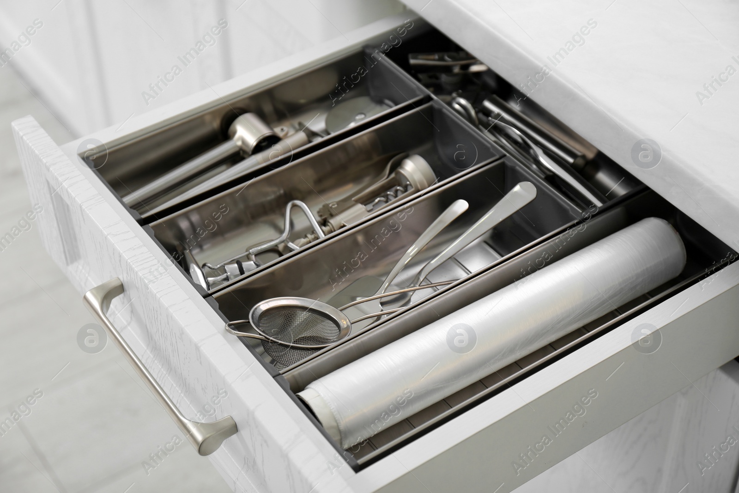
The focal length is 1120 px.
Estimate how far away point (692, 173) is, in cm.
64.0
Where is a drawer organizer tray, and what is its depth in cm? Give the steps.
Position in the image: (321, 189)
Endpoints: (168, 251), (472, 130)
Apparent size = √((472 - 168)² + (251 - 130)²) = 327 px
Real size ≈ 23.6 cm
Distance = focal length · real size / apparent size = 1120 · 23.6 / 327 = 80.8 cm
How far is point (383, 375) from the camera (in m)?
0.633
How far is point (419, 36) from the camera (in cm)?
87.8
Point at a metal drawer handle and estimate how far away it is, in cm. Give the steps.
Position in the image: (188, 426)
Endpoints: (88, 290), (216, 448)
Apparent size = √((216 - 88)² + (448 - 290)²) = 203 px
Real size ≈ 11.7 cm
Distance = focal length · real size / apparent size = 1120 · 11.7 / 203 = 64.6 cm
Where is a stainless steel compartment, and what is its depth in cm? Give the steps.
Position in the image: (505, 276)
Endpoints: (295, 390), (701, 228)
Apparent size = √((701 - 295)² + (390 - 228)²) = 437 px
Real size ≈ 27.2 cm
Distance = focal length · real size / apparent size = 1120 · 27.2 / 437 = 69.7 cm
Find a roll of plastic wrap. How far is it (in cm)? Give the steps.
Position in the image: (493, 332)
Endpoints: (318, 418), (679, 238)
Apparent size = √((679 - 318)² + (418 - 238)²) = 403 px
Real size ≈ 23.9 cm
Distance = focal length · real size / apparent size = 1120 · 23.9 / 403 = 66.4 cm
